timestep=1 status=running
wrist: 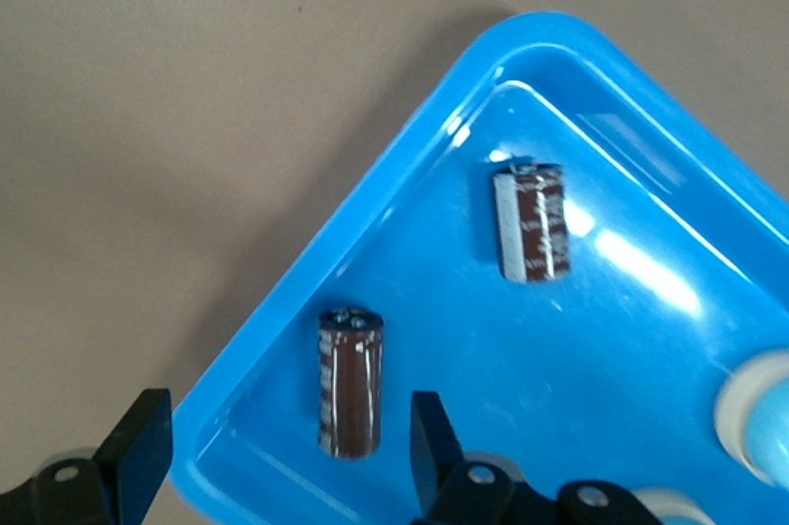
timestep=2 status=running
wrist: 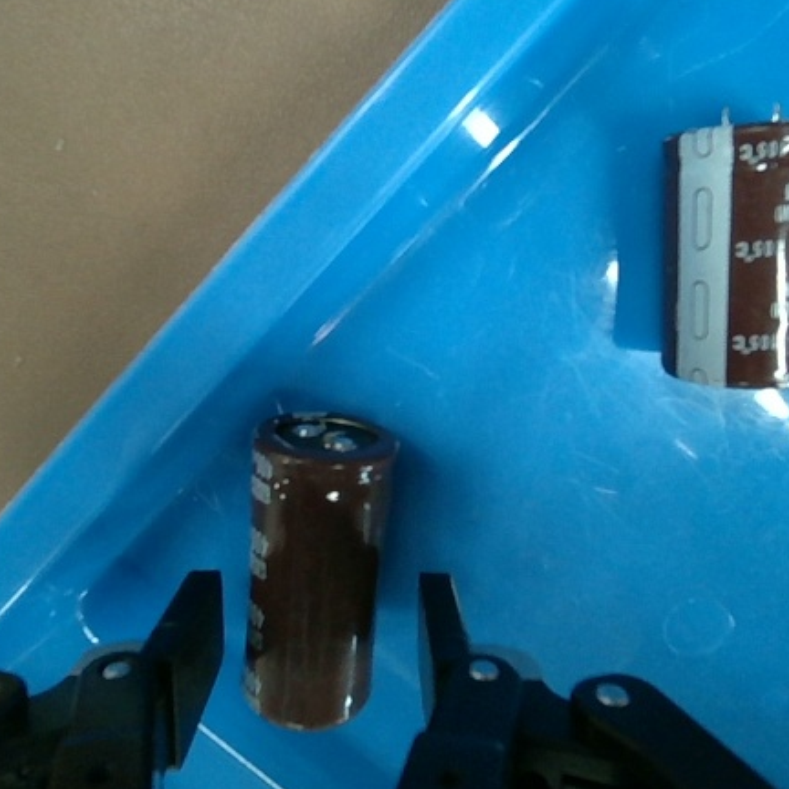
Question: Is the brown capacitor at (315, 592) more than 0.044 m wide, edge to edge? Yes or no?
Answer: No

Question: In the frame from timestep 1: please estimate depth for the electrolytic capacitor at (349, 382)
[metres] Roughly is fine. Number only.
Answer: 0.24

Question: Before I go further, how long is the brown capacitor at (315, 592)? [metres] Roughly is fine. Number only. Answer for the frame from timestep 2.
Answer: 0.07

